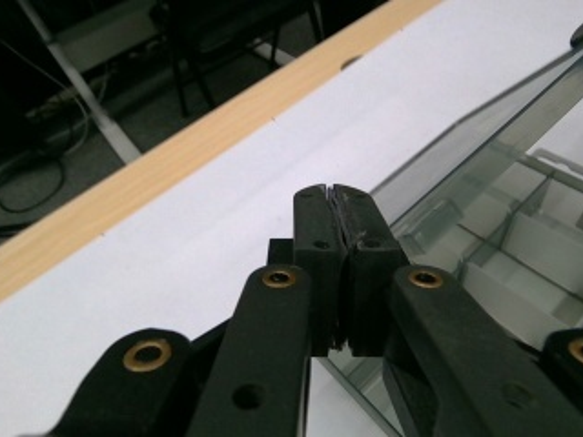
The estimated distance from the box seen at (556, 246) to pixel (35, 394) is 35.2cm.
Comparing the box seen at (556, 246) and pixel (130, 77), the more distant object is pixel (130, 77).
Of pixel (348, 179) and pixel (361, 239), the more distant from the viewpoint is pixel (348, 179).
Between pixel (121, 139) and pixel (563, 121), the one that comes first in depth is pixel (563, 121).
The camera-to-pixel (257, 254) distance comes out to 31.1cm.
